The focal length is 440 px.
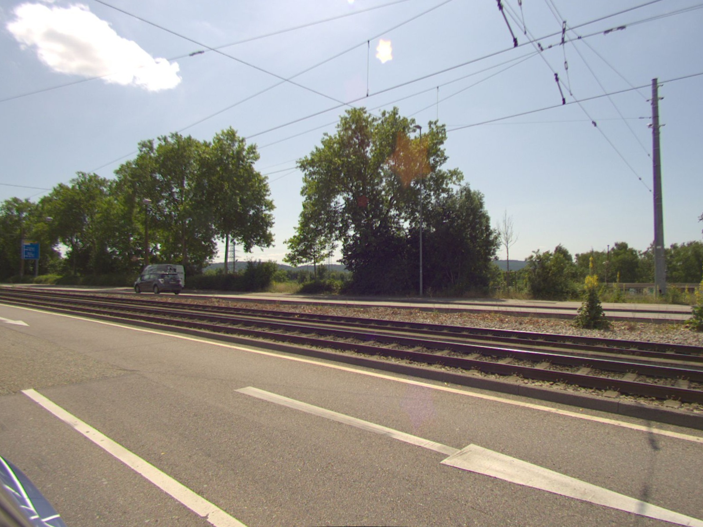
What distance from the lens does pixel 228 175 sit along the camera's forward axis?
44.7 meters

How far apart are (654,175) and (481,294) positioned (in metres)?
11.8

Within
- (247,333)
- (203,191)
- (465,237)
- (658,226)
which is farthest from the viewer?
(203,191)

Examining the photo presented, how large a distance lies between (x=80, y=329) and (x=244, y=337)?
4.85 metres

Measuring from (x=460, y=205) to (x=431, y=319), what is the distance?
51.6 feet

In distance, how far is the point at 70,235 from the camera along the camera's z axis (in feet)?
208

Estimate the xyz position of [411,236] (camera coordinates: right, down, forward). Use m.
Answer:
(4.77, -2.11, 34.33)

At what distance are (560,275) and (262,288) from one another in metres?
26.7

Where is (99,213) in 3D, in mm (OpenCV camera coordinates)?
(-34833, -6800, 61550)

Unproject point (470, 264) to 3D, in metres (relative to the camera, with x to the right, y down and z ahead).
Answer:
(8.18, 0.03, 29.82)

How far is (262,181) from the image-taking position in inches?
1838

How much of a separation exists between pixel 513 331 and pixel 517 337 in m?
1.21

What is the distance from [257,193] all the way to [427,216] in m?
22.2

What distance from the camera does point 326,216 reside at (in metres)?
33.5

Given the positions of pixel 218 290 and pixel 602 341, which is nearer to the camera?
pixel 602 341

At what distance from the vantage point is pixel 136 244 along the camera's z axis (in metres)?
63.9

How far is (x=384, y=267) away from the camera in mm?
33157

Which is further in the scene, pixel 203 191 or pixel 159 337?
pixel 203 191

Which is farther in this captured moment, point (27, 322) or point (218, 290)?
point (218, 290)

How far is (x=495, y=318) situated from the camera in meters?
14.2

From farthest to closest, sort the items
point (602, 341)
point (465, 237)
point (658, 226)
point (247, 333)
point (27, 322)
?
point (465, 237)
point (658, 226)
point (27, 322)
point (247, 333)
point (602, 341)

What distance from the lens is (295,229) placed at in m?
38.1

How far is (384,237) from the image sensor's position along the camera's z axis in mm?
32798
